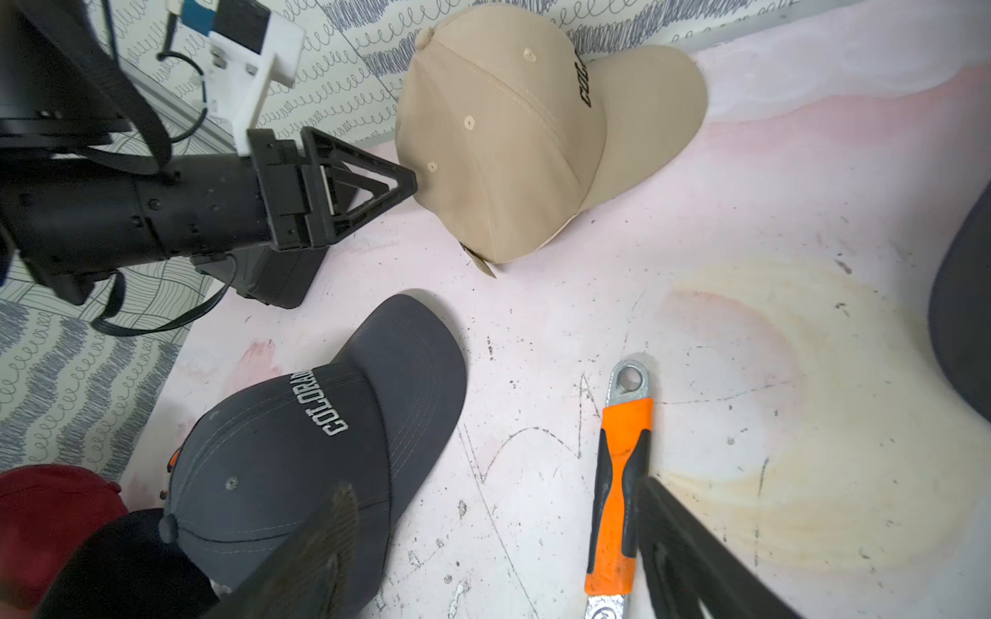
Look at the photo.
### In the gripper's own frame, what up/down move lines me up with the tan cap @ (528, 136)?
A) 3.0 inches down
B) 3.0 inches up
B

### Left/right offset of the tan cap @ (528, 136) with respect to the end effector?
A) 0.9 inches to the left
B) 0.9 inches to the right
B

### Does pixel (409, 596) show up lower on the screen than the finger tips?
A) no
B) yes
B

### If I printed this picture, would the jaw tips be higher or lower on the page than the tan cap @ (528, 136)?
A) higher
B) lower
B

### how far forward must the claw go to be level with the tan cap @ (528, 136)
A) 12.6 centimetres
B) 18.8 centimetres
B

